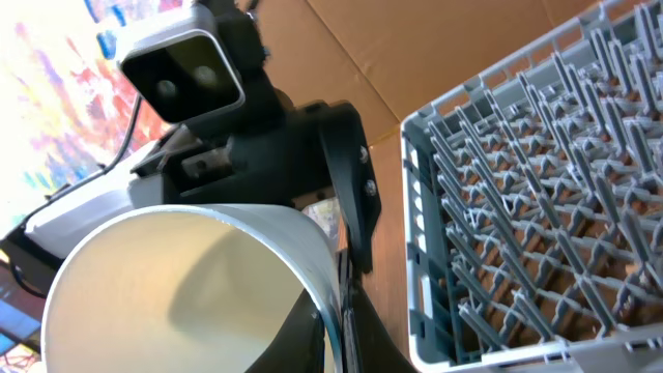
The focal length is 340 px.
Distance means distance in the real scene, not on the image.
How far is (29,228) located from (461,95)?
64.2cm

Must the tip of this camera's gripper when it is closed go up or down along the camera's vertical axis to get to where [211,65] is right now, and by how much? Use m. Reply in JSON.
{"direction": "up", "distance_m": 0.088}

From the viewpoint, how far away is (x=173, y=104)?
0.158 meters

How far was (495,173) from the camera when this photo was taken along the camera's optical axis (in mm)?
532

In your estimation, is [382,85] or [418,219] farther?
[382,85]

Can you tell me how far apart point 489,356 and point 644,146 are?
0.293 meters

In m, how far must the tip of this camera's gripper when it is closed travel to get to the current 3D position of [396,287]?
0.455

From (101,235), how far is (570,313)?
0.417m

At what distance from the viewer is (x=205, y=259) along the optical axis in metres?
0.130

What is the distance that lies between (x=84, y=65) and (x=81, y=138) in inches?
9.58

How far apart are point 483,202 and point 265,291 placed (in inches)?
17.85

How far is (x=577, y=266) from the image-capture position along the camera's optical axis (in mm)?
340

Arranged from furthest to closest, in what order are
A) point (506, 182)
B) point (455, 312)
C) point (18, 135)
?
point (18, 135)
point (506, 182)
point (455, 312)

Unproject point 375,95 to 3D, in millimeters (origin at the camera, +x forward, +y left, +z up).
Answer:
(816, -114, 216)

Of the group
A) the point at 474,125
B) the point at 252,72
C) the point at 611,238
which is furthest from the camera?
the point at 474,125

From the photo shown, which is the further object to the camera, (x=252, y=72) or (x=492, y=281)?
(x=492, y=281)

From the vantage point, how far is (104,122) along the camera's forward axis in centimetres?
99.4

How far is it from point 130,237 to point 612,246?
439 millimetres

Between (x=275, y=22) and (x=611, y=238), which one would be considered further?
(x=275, y=22)

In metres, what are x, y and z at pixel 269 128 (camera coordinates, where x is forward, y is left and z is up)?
(0.176, 0.031, 0.029)

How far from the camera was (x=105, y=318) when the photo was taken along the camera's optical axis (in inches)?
4.40

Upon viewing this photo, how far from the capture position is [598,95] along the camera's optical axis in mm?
470

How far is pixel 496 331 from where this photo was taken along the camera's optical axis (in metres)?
0.382

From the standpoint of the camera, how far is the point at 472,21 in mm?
683

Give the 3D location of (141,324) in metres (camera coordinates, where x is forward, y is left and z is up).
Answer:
(0.120, 0.067, -0.050)

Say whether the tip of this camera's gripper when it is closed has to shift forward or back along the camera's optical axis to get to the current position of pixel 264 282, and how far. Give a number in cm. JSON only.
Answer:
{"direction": "forward", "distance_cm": 4.3}

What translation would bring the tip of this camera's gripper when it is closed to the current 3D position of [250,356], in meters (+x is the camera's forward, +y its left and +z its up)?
(0.037, 0.031, -0.033)
